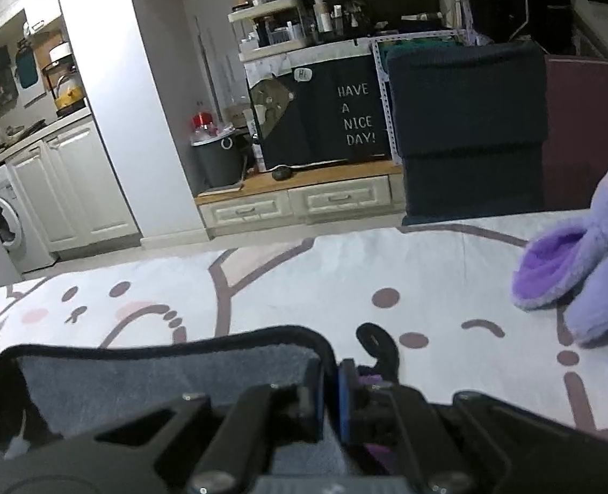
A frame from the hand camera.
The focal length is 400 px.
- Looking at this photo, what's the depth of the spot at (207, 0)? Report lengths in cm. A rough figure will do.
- 189 centimeters.
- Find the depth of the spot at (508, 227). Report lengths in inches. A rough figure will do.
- 12 inches.
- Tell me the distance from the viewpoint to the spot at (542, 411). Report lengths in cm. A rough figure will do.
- 16 centimeters.
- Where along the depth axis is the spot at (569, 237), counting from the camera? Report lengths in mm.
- 236 millimeters.
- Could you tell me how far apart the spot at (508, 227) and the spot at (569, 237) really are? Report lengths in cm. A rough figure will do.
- 7 centimeters.
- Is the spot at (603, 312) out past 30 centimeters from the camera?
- No.
